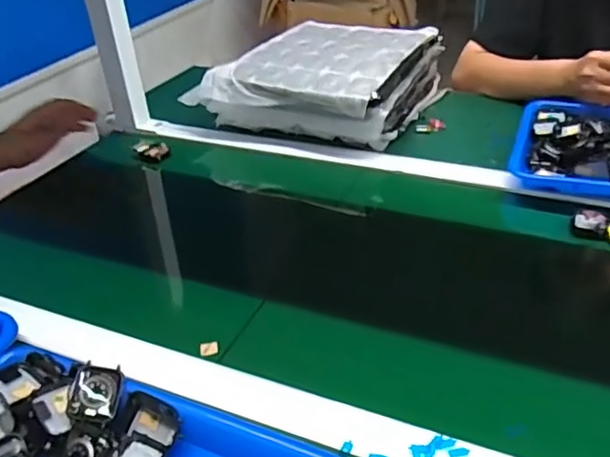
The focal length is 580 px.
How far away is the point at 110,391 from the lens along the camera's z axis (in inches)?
17.45

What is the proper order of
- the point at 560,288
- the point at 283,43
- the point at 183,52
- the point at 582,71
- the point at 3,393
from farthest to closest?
the point at 183,52 > the point at 560,288 > the point at 283,43 > the point at 582,71 > the point at 3,393

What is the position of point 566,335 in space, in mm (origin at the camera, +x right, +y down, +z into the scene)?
(471, 192, 1040)

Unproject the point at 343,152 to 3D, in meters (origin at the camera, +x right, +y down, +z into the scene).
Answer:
(0.057, -0.112, 0.853)

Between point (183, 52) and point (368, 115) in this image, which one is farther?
point (183, 52)

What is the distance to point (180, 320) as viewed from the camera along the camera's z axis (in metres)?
1.139

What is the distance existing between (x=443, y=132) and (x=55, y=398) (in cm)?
64.3

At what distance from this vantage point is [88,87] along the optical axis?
1575 mm

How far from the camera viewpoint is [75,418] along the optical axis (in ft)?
1.410

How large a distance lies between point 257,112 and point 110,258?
377 mm

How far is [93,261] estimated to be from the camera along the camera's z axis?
0.983 metres

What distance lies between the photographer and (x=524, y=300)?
1.053 meters

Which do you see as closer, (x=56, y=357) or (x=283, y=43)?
(x=56, y=357)

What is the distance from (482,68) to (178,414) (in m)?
0.767

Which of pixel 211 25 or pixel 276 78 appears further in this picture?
pixel 211 25

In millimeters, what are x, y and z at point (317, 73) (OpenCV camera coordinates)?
(19, -223, 830)

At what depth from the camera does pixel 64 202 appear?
88.9 cm

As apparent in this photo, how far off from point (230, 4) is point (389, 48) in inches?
56.07

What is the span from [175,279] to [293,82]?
46.7cm

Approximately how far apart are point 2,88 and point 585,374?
1.372 metres

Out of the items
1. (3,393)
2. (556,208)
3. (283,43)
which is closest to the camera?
(3,393)

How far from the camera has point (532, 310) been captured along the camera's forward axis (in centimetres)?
105.0

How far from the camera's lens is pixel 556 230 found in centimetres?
70.4
